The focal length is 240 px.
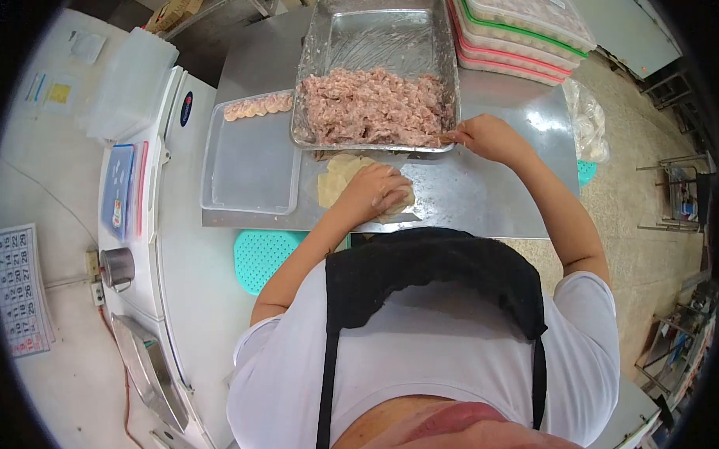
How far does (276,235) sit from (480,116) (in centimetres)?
73.1

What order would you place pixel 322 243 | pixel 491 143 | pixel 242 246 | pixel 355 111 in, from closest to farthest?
pixel 491 143 → pixel 322 243 → pixel 355 111 → pixel 242 246

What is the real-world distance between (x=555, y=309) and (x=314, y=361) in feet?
0.767

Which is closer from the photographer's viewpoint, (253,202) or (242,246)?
(253,202)

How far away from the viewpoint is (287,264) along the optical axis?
379 mm

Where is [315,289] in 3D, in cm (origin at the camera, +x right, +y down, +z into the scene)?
(-4.7, 7.0, 25.0)

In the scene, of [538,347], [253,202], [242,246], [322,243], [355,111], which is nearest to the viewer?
[538,347]

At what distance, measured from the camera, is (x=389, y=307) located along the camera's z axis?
210 mm

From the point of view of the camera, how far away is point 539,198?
10.95 inches

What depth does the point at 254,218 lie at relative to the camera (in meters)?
0.562

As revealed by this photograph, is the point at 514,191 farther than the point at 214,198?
No

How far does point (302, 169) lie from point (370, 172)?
0.670 ft

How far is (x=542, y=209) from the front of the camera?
0.928 feet

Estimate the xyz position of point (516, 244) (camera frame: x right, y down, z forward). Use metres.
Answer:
(0.936, 0.114, 1.212)

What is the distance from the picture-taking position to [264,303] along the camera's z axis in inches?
13.81

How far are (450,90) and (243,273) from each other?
907 millimetres

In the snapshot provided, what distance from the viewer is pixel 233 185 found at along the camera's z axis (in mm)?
575

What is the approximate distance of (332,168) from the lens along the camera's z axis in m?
0.512

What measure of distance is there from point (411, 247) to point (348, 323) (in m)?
0.118

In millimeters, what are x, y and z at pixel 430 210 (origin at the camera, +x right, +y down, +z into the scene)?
(145, -29, 480)

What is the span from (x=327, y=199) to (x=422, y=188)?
0.662 ft

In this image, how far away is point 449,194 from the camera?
18.56 inches

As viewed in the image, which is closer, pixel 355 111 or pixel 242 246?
pixel 355 111
